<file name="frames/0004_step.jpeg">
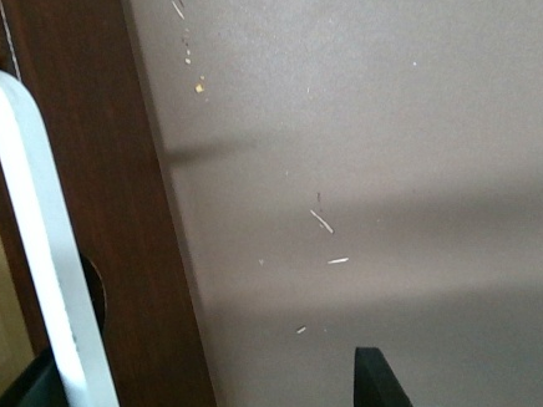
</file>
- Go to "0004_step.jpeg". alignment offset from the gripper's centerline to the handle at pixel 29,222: left: 46 millimeters, up: 53 millimeters
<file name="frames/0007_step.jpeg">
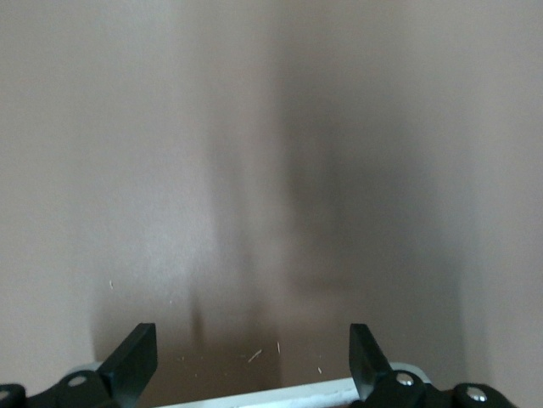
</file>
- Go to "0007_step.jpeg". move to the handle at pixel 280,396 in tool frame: right: 14 millimeters, down: 42 millimeters, forward: 11 millimeters
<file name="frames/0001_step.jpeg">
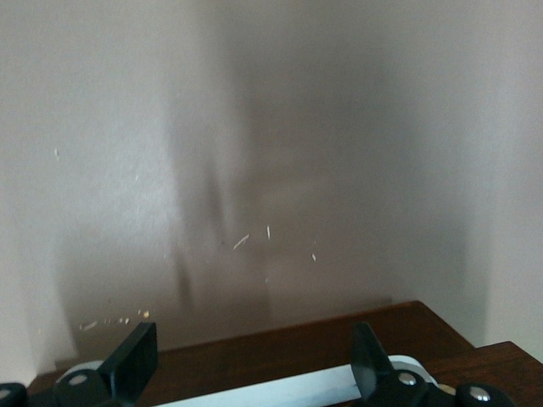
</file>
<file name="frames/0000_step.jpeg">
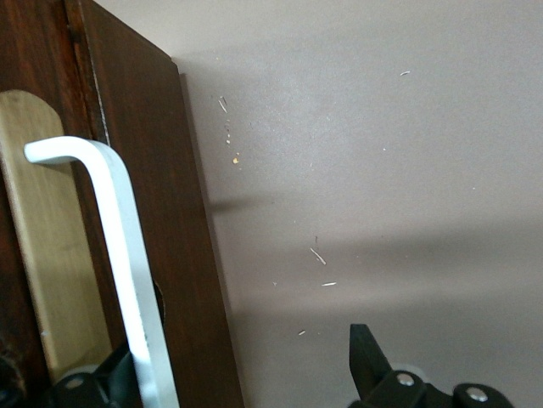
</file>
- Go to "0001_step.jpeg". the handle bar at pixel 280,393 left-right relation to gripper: right
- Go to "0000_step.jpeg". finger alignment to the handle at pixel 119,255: left: 46 millimeters, up: 49 millimeters
